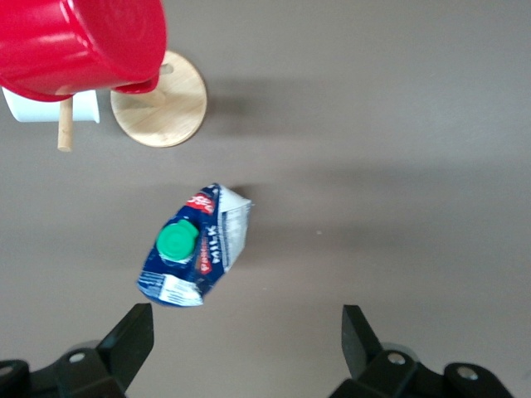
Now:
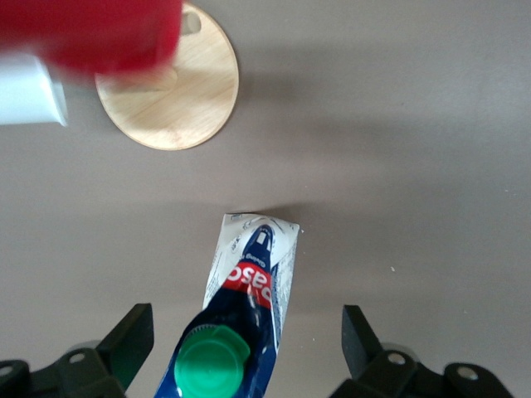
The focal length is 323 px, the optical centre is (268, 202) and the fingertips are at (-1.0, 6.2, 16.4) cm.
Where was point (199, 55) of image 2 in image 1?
[180, 84]
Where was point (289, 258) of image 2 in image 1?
[237, 214]
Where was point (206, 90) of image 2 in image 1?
[184, 107]
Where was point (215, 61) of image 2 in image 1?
[190, 88]
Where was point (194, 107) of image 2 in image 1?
[176, 118]
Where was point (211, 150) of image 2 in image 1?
[188, 147]
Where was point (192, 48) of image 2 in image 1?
[175, 79]
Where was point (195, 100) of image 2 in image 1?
[177, 113]
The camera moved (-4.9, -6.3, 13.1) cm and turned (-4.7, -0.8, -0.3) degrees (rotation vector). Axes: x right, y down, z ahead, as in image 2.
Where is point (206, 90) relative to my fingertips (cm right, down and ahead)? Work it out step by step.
In image 1: (184, 107)
Lens distortion: small
Without the rotation = (184, 107) rotated by (4.7, 0.8, 0.3) degrees = (187, 77)
Disparity in x = 187 - 206 = -19 px
Pixels from centre = 187 - 268 = -81 px
Depth = (focal length · move right - pixels from centre · move ahead) / disparity = (323 · (-4.9) - (-81) · 13.1) / (-19) = (-1582.7 - (-1061.1)) / (-19) = -521.6 / (-19) = 27.5 cm
Right of the camera = (x - centre x) · depth / focal length = (206 - 268) · 27.5 / 323 = -5.3 cm
Down from the camera = (y - centre y) · depth / focal length = (90 - 202) · 27.5 / 323 = -9.5 cm
From the fingertips = (right, down, depth) - fingertips = (-5.3, -9.5, 27.5) - (-1.0, 6.2, 16.4) = (-4.3, -15.7, 11.1) cm
Would closing now pinch that exact spot? no
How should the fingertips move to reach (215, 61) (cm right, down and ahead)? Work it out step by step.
In image 1: (190, 88)
Lens distortion: small
Without the rotation = (190, 88) rotated by (4.7, 0.8, 0.3) degrees = (193, 57)
Disparity in x = 193 - 215 = -22 px
Pixels from centre = 193 - 268 = -75 px
Depth = (focal length · move right - pixels from centre · move ahead) / disparity = (323 · (-4.9) - (-75) · 13.1) / (-22) = (-1582.7 - (-982.5)) / (-22) = -600.2 / (-22) = 27.3 cm
Right of the camera = (x - centre x) · depth / focal length = (215 - 268) · 27.3 / 323 = -4.5 cm
Down from the camera = (y - centre y) · depth / focal length = (61 - 202) · 27.3 / 323 = -11.9 cm
From the fingertips = (right, down, depth) - fingertips = (-4.5, -11.9, 27.3) - (-1.0, 6.2, 16.4) = (-3.5, -18.1, 10.9) cm
Would closing now pinch that exact spot? no
